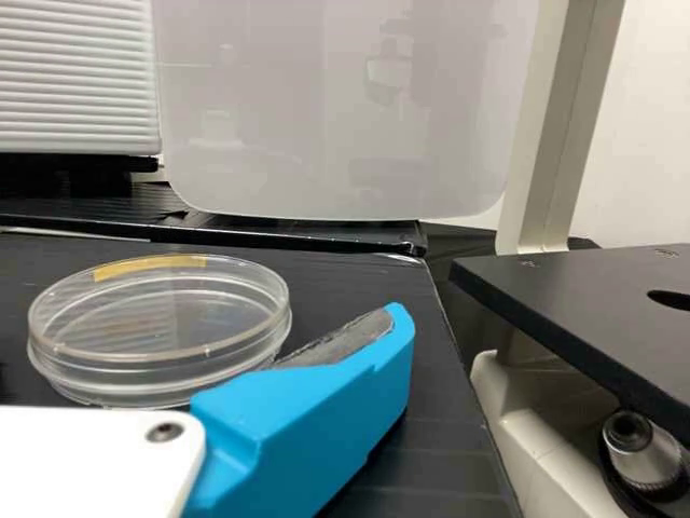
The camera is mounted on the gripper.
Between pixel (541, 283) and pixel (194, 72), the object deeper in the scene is pixel (194, 72).
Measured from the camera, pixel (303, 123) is 37.2 centimeters away.
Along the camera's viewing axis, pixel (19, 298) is 22.3 centimeters out.
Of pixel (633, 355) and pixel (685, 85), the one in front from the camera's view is pixel (633, 355).
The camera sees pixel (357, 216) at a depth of 41.2 centimeters.
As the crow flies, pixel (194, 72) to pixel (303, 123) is 8.6 centimeters.
